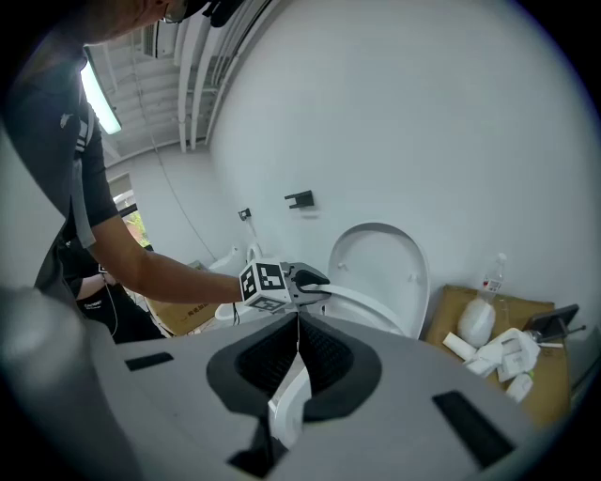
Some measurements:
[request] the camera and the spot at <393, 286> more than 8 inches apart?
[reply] yes
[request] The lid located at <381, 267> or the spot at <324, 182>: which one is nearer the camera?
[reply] lid located at <381, 267>
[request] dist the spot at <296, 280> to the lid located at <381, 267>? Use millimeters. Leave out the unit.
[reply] 299
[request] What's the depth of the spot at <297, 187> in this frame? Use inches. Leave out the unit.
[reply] 35.8
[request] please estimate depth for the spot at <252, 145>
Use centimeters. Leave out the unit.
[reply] 109.4
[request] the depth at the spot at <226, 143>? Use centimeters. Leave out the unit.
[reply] 147.2
